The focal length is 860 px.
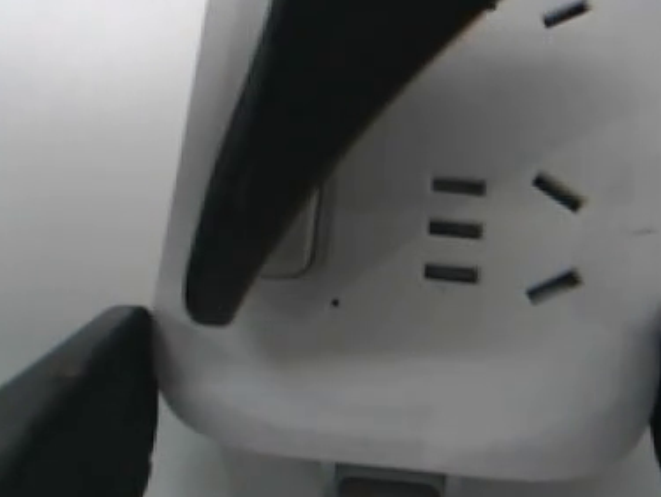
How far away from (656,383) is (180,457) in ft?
0.242

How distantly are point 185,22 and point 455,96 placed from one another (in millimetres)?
67

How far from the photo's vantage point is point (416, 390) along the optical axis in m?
0.104

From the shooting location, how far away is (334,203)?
0.356ft

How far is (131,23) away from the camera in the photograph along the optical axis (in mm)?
158

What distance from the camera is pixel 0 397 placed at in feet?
0.310

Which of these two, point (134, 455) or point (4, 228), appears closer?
point (134, 455)

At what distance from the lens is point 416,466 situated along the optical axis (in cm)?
10.4

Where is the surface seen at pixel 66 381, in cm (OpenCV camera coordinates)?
(-2.8, 1.4, 9.7)

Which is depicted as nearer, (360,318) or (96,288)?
(360,318)

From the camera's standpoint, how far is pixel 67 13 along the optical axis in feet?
0.521

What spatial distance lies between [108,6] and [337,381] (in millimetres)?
90

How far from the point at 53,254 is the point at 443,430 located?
0.255 ft

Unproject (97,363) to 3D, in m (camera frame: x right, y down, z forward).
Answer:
(-0.026, 0.013, 0.102)

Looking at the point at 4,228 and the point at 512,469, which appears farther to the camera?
the point at 4,228

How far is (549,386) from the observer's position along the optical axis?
0.337ft

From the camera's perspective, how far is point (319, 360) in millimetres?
106

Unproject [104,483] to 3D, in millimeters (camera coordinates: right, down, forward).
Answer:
(-25, 26, 105)

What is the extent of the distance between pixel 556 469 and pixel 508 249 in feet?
0.086

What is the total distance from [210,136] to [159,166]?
0.136 ft

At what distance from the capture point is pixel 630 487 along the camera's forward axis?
0.137 m
